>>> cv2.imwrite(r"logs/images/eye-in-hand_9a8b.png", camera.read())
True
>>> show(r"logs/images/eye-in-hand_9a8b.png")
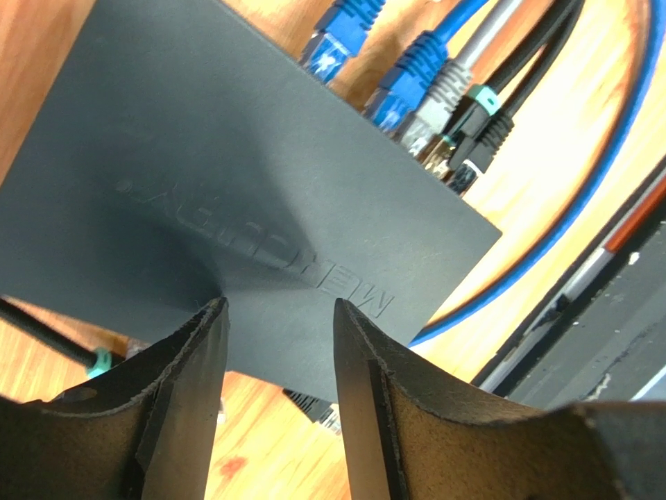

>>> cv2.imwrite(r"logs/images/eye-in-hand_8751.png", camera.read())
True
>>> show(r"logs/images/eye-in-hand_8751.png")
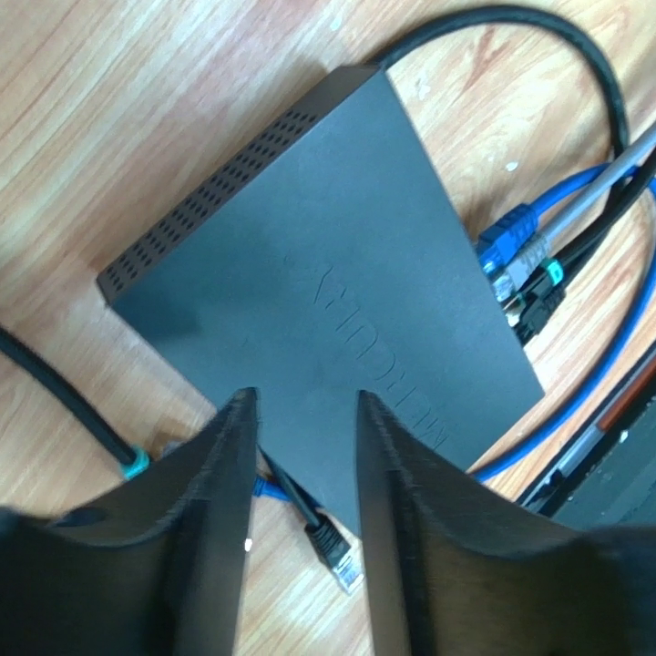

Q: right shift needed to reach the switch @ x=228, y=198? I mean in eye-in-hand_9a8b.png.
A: No
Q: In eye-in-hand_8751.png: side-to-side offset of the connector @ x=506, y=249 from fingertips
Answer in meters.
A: Right 0.073 m
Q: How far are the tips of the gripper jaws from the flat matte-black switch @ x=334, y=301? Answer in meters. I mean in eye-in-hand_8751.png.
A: 0.048 m
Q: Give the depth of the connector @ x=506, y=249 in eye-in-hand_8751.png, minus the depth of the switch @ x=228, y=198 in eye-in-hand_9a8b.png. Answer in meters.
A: 0.086 m
